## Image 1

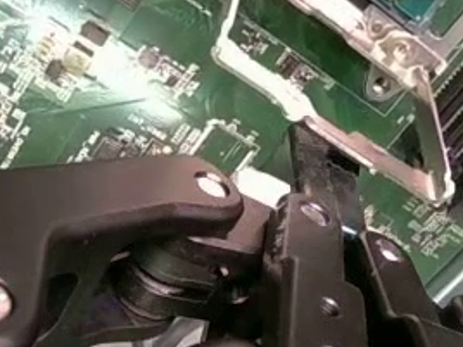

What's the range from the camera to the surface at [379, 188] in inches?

about 8.7 inches

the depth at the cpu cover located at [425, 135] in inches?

about 7.9 inches

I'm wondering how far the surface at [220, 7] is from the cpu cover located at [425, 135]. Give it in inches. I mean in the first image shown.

about 2.8 inches

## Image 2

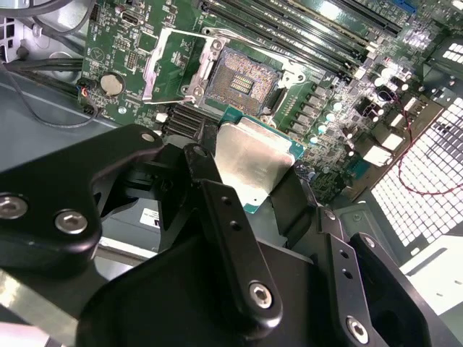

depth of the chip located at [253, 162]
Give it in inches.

about 5.7 inches

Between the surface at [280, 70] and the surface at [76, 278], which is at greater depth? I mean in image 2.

the surface at [280, 70]

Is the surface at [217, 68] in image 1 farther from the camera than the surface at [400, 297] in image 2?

yes

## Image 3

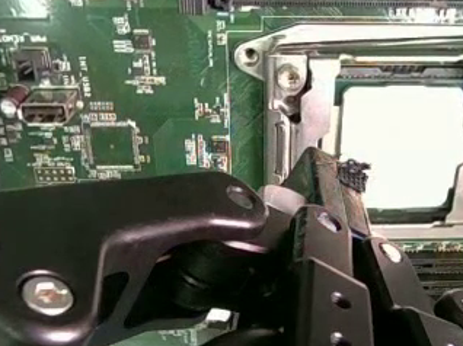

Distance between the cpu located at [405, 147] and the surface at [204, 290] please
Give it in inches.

about 3.9 inches

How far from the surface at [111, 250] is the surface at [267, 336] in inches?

about 1.1 inches

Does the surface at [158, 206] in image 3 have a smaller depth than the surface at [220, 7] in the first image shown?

yes

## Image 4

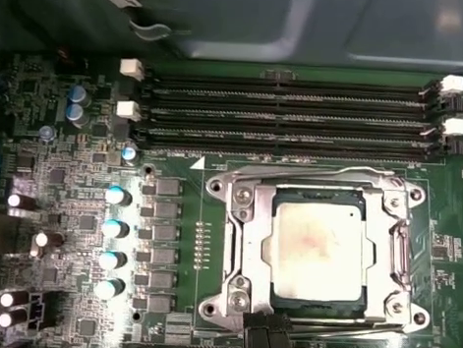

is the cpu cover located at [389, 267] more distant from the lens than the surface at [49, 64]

no

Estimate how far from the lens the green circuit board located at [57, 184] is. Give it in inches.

about 7.2 inches

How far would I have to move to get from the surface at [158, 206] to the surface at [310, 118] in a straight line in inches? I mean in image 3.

about 3.7 inches

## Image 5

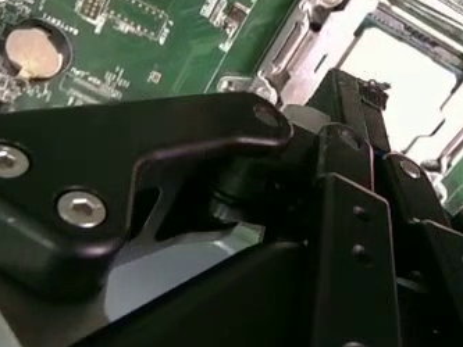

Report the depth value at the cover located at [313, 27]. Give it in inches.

about 7.1 inches

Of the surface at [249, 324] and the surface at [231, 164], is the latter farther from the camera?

yes

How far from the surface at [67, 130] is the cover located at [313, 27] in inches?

about 4.6 inches

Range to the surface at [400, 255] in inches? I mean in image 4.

about 6.7 inches

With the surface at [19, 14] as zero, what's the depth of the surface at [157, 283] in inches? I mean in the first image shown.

about -3.3 inches

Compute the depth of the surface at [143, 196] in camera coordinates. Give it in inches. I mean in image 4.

about 7.2 inches

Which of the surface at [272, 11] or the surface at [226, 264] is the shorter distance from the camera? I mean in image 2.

the surface at [226, 264]

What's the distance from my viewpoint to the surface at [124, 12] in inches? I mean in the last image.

about 7.7 inches

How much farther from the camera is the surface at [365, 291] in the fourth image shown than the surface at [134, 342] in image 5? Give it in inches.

4.0 inches

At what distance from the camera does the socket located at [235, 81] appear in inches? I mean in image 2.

about 10.6 inches

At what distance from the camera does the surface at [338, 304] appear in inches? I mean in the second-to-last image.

about 6.7 inches

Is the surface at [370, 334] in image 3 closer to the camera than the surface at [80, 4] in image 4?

yes

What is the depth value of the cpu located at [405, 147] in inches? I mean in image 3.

about 7.2 inches

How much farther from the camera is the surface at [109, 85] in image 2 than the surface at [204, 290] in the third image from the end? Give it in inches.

6.4 inches

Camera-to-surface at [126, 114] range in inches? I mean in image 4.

about 6.7 inches

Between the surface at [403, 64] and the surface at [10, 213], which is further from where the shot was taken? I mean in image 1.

the surface at [403, 64]

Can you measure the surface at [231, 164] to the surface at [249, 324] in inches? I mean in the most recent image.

about 1.5 inches

